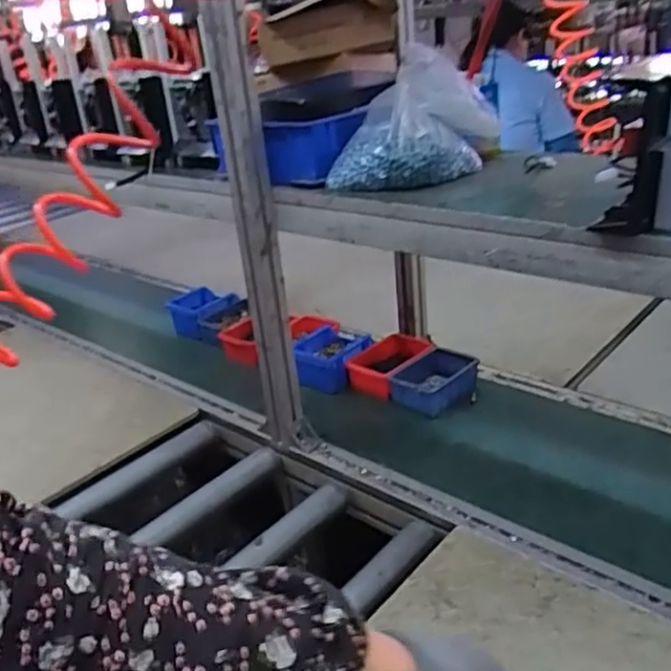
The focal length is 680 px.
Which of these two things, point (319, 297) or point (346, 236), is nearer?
point (346, 236)

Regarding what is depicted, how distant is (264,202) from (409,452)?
423 millimetres

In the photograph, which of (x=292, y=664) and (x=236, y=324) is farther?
(x=236, y=324)

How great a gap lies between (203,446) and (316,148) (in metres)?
0.574

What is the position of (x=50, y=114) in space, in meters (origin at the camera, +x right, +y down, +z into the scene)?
(-0.553, -0.429, 1.310)

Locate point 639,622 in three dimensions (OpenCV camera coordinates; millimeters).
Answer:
(317, 299, 704)

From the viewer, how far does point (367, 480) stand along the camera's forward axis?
0.976 metres

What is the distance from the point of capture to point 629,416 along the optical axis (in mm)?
1051

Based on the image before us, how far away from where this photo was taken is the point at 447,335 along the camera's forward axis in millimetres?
1655

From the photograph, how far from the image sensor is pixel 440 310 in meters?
1.663

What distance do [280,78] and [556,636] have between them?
0.770 m

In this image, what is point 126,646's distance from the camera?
0.322 meters

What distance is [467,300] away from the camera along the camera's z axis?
5.325 feet

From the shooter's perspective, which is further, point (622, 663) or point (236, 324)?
point (236, 324)

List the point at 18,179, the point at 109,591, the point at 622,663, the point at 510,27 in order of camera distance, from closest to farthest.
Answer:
the point at 109,591 → the point at 622,663 → the point at 18,179 → the point at 510,27

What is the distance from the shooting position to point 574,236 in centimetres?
65.8

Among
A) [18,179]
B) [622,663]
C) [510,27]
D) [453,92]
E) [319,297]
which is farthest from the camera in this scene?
[510,27]

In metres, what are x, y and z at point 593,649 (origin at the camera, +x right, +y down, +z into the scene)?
(0.259, 0.315, 0.679)

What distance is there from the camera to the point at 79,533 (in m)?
0.344

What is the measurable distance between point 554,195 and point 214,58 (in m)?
0.464

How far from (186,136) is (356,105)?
328 millimetres

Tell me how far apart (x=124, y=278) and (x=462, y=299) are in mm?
922

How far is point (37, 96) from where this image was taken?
1303 mm
